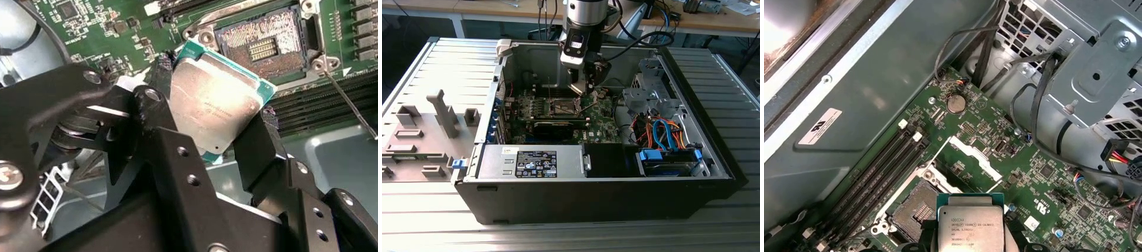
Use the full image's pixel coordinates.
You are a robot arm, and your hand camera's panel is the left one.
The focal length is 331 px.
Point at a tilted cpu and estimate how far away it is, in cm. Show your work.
Location: (213, 95)
Edges: (173, 63), (244, 126)
Apparent size = √((244 − 173)² + (126 − 63)²) = 95 px
Actual size ≈ 4.4 cm
Depth = focal length × actual size ÷ apparent size = 331 × 4.4 ÷ 95 = 15.3 cm
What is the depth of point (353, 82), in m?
0.252
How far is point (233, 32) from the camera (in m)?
0.231
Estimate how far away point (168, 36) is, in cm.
23.6
